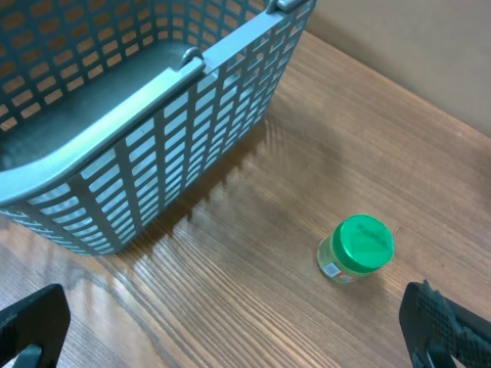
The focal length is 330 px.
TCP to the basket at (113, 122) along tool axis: 112 mm
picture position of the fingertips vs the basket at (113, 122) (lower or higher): lower
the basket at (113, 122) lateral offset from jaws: left: 69 mm
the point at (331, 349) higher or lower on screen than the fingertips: lower
